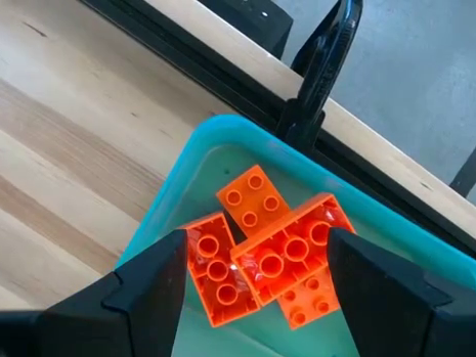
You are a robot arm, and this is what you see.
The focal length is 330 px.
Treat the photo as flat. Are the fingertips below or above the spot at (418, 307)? above
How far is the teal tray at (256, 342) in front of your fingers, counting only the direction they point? 8.2cm
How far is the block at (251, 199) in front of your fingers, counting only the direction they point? 8.9cm
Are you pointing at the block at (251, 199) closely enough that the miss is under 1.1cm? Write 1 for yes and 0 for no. 0
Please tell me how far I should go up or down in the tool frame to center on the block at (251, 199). down 2.4cm
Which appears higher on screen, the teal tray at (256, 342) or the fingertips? the fingertips
